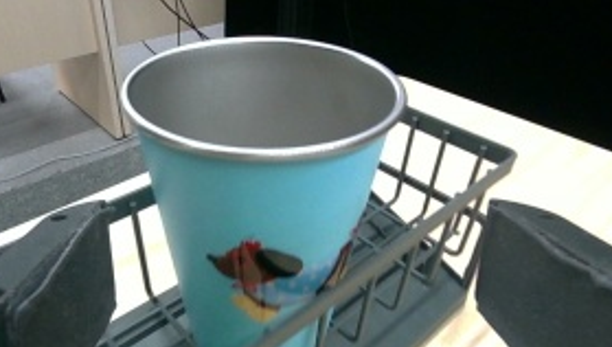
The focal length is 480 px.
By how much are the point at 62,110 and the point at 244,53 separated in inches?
75.29

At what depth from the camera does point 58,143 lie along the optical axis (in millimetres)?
1626

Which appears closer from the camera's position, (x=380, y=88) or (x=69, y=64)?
(x=380, y=88)

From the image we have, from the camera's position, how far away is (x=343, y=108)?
0.582ft

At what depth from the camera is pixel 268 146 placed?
19.8 centimetres

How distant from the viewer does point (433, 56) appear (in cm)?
109.0

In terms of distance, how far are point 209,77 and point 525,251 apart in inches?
5.15

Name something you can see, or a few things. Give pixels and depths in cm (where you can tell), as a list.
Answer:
- cup (266, 200): 12.7 cm
- rack (409, 266)

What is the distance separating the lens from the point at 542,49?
2.959ft

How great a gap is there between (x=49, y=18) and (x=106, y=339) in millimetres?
1425

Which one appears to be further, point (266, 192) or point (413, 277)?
point (413, 277)

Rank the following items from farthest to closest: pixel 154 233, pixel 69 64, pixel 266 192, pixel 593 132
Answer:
pixel 69 64 > pixel 593 132 > pixel 154 233 > pixel 266 192

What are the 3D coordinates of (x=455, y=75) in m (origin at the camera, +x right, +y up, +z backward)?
(0.315, 0.208, -1.062)

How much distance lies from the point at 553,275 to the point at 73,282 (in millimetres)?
78

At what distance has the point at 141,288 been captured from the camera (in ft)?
0.913

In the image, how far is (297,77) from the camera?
0.606 ft

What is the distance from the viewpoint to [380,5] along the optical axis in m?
1.156

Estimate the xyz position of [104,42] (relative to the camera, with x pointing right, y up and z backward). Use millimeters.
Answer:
(-647, 419, -1482)
